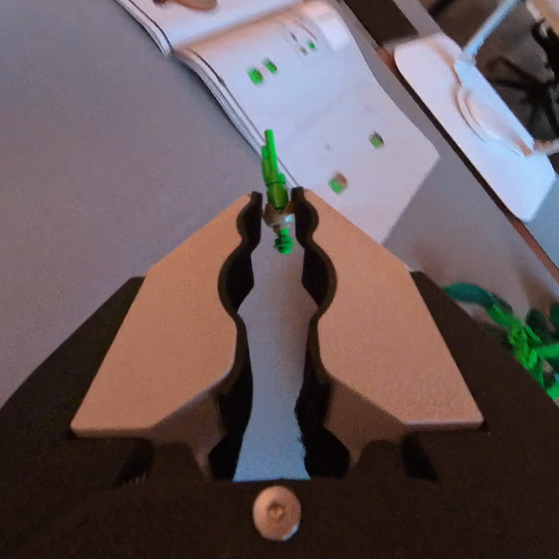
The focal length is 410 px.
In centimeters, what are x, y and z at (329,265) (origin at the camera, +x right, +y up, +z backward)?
(1.2, 0.4, -9.8)

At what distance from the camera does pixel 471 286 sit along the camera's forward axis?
0.27 meters

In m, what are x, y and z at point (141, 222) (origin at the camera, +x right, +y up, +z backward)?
(-0.071, 0.031, -0.207)

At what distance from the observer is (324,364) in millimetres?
76

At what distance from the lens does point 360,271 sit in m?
0.10

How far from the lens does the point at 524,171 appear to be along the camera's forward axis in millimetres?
444

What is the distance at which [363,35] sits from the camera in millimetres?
389

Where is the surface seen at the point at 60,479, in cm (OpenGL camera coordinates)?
(-3.1, -2.7, -6.2)

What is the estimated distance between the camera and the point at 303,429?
217mm

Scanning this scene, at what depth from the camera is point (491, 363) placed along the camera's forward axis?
7.6cm

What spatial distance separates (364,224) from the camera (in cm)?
28.8

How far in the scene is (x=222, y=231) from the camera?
110 millimetres
